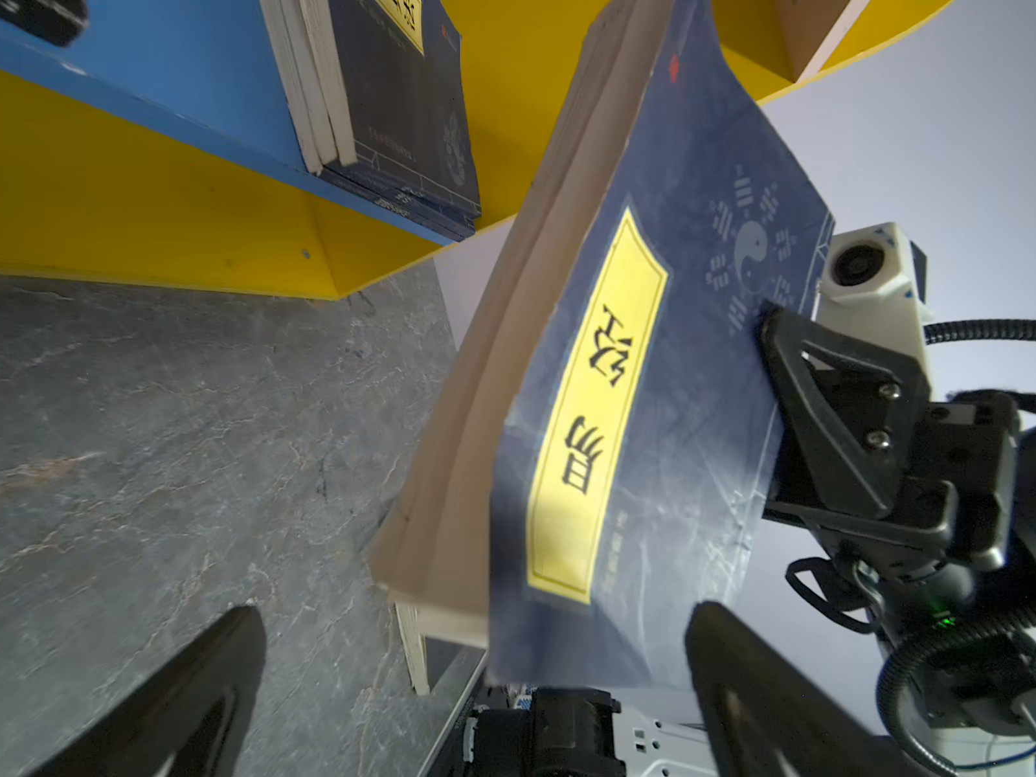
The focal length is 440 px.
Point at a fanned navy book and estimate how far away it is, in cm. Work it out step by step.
Position in the image: (642, 430)
Edge pixels: (576, 684), (734, 76)
Apparent size = sqrt((734 - 576)^2 + (684 - 76)^2) = 628 px
Real size: about 18.8 cm
Distance = focal length * real size / apparent size = 440 * 18.8 / 628 = 13.2 cm
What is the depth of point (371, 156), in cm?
21.0
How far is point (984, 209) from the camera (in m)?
0.524
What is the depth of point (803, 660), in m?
0.643
